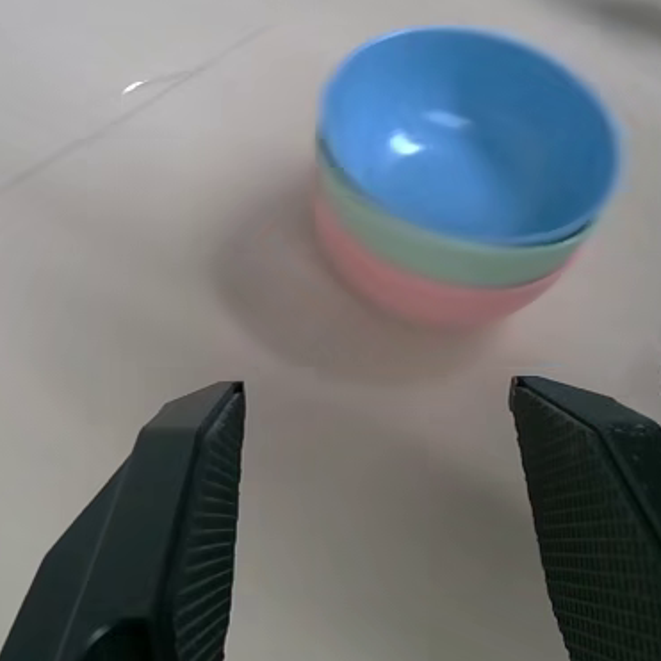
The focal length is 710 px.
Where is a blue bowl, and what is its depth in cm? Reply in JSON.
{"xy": [455, 125], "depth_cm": 36.3}
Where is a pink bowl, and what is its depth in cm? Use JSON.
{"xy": [424, 301], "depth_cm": 29.0}
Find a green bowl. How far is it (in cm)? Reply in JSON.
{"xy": [448, 259], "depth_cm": 27.1}
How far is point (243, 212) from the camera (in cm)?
36.7
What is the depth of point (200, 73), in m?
0.447
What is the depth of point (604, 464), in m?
0.072
